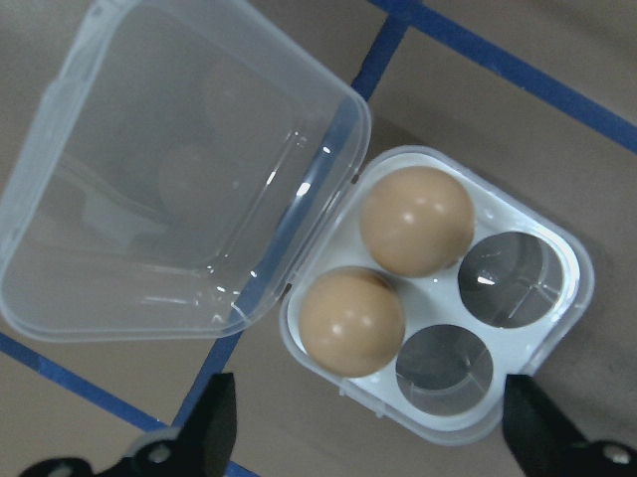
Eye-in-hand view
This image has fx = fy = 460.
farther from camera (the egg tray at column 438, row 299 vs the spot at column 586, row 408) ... The spot at column 586, row 408
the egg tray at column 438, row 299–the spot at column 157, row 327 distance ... 14 centimeters
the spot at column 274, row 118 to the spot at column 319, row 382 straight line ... 13 centimeters
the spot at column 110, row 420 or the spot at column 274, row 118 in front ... The spot at column 274, row 118
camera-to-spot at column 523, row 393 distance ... 13 centimeters
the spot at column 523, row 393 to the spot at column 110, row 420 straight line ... 21 centimeters
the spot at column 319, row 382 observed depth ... 23 centimeters
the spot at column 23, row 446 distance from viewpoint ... 25 centimeters
